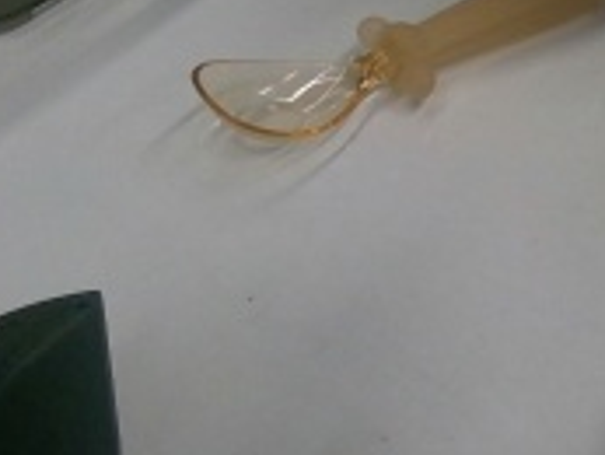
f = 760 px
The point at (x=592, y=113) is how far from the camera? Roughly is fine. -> Roughly 19 cm from the viewpoint.
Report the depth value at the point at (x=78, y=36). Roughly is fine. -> 21 cm from the camera.
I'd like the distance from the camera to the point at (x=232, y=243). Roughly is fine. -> Maybe 16 cm.
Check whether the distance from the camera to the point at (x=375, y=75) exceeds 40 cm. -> no
